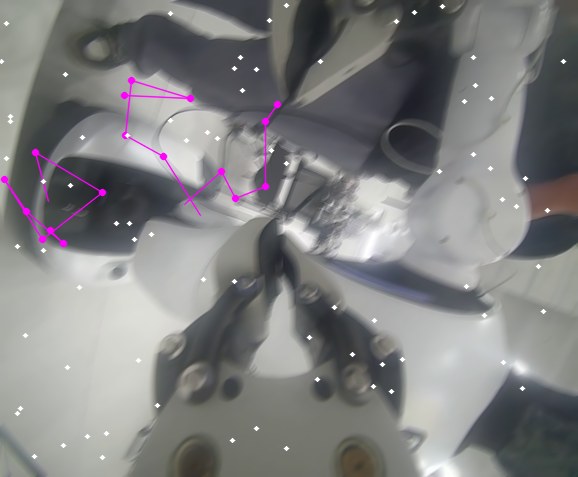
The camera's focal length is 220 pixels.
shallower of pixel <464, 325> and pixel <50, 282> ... Pixel <464, 325>
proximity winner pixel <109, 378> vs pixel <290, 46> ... Pixel <290, 46>
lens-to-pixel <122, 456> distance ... 67.4 inches
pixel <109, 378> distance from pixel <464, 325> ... 76.1 inches
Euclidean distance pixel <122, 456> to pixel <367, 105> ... 117.9 inches
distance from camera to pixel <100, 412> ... 53.8 inches
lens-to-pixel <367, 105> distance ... 16.0 inches
